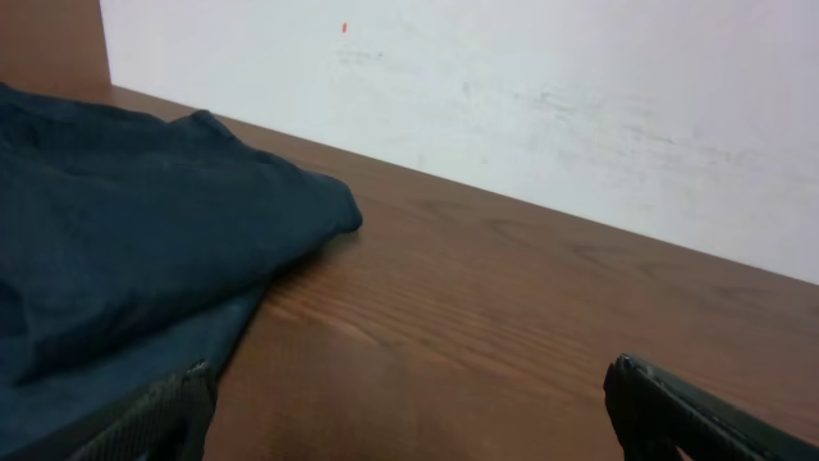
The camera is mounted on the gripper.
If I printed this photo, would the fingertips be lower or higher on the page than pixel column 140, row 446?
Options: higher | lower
higher
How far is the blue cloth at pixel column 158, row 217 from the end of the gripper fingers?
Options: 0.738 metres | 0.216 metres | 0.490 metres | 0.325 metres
0.216 metres
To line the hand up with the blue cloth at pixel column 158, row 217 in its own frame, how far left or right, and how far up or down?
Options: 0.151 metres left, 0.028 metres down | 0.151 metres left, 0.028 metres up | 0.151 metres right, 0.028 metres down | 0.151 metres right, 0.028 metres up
0.151 metres left, 0.028 metres down
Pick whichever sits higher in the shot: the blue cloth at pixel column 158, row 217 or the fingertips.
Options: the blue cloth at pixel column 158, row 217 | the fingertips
the blue cloth at pixel column 158, row 217
